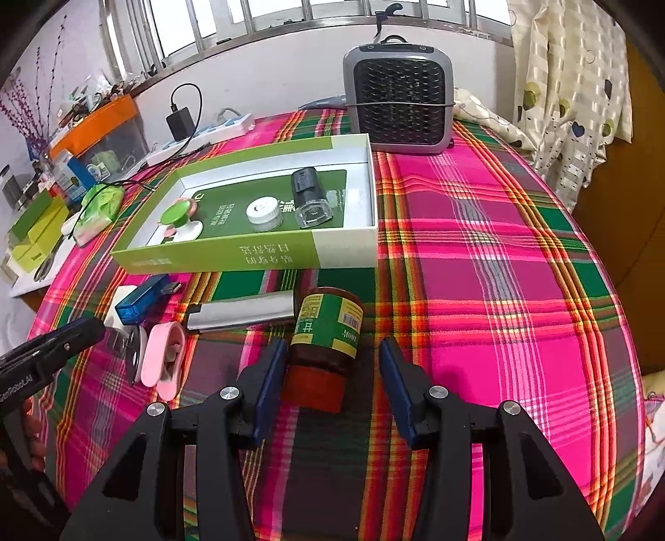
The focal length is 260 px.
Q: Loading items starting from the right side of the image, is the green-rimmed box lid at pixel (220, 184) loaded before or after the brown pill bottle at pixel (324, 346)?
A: After
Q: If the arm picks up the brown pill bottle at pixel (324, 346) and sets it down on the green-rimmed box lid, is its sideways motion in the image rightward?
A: No
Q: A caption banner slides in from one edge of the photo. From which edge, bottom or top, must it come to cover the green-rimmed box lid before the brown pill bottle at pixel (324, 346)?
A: Top
